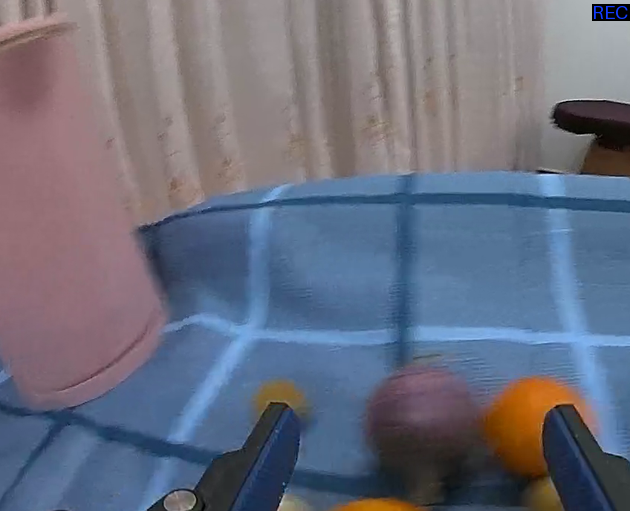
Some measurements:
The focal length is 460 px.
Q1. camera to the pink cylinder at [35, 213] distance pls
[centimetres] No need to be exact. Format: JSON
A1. {"result_cm": 23}

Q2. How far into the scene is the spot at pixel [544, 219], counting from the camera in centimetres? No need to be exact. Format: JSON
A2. {"result_cm": 28}

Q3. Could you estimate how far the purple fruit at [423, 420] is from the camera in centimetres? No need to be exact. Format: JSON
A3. {"result_cm": 16}

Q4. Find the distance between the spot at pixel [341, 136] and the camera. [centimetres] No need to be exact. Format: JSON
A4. {"result_cm": 136}

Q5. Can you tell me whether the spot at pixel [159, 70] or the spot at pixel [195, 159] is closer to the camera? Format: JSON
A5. {"result": "spot at pixel [159, 70]"}

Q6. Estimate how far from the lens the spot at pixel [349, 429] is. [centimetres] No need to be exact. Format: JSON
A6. {"result_cm": 21}

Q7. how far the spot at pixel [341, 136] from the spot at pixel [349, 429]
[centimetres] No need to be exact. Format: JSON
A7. {"result_cm": 123}

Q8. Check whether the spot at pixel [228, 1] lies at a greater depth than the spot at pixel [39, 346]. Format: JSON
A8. {"result": true}

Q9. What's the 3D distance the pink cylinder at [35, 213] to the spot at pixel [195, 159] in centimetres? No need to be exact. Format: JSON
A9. {"result_cm": 84}

